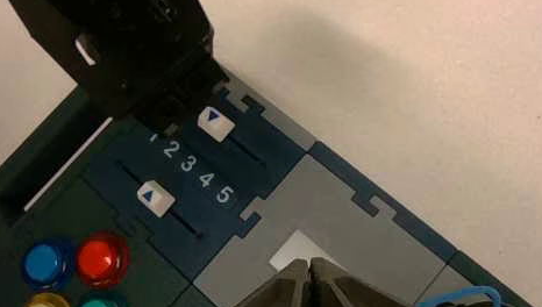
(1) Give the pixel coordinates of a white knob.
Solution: (216, 123)
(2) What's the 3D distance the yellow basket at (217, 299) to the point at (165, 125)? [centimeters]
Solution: I can't tell, because I don't see any yellow basket.
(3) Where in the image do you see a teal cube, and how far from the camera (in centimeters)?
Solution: I can't answer that: there isn't a teal cube in the photo.
